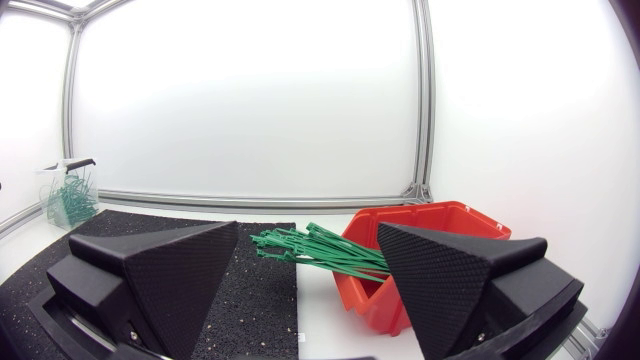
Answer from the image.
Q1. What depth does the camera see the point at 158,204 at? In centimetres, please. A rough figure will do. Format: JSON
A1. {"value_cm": 58}

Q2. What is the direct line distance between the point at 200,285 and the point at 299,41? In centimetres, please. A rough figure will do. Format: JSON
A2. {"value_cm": 63}

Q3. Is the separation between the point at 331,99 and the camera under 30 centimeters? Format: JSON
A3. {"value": false}

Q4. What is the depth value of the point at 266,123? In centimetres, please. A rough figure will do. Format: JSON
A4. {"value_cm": 60}

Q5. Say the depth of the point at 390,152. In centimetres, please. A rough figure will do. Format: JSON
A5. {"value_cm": 63}

